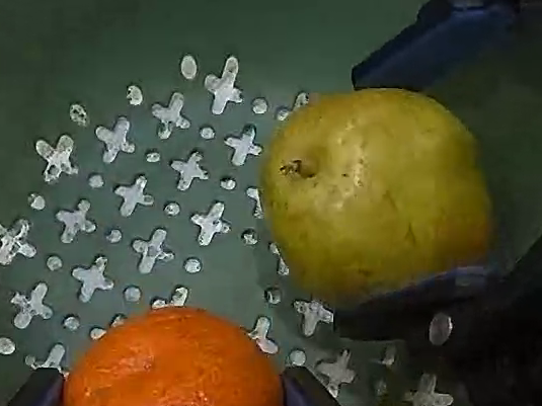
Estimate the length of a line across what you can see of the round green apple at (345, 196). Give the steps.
True span ≈ 5.7 cm
Opposite edges: (266, 221), (476, 155)
Apparent span = √((476 − 266)² + (221 − 155)²) = 220 px
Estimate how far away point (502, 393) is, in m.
0.130
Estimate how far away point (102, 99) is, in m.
0.252
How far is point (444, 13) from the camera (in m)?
0.177
